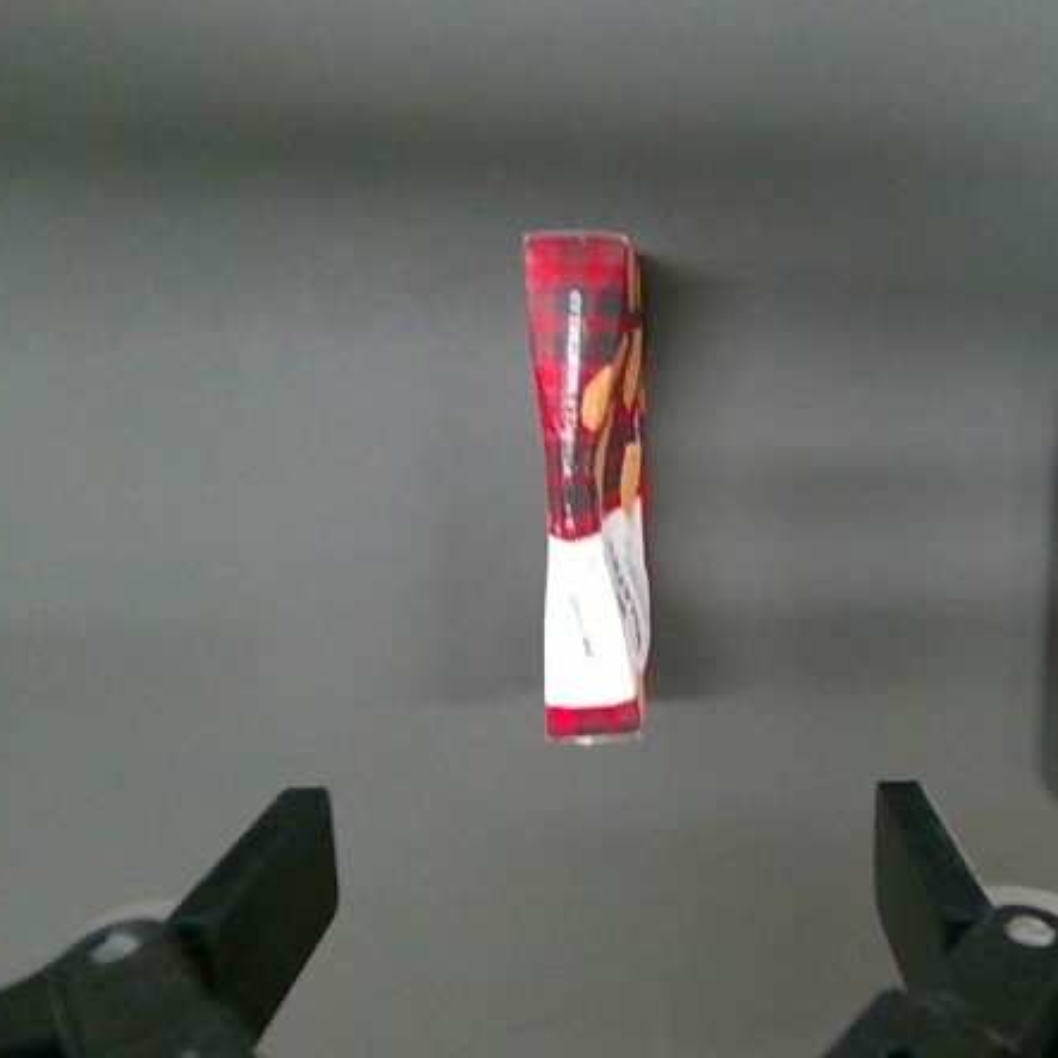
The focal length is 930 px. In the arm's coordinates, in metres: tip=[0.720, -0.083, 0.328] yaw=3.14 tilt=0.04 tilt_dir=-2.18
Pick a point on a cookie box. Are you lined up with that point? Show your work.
Cookie box: pixel (593, 521)
Where the gripper would land: (622, 540)
Gap right in the image ≈ -0.011 m
Gap up in the image ≈ 0.014 m
Image right, in the arm's axes = (cos(yaw), sin(yaw)) = (cos(3.14), sin(3.14)) = (-1.000, 0.002)
Image up, in the arm's axes = (-sin(yaw), cos(yaw)) = (-0.002, -1.000)
Move = gap right · image right + gap up · image up = -0.011 · (-1.000, 0.002) + 0.014 · (-0.002, -1.000) = (0.011, -0.014) m
Target = tip + move = (0.720, -0.083) + (0.011, -0.014) = (0.731, -0.097) m
Distance to move = √(0.011² + (-0.014)²) = 0.018 m
Lined up (within 0.02 m)? 0.018 < 0.02, so yes
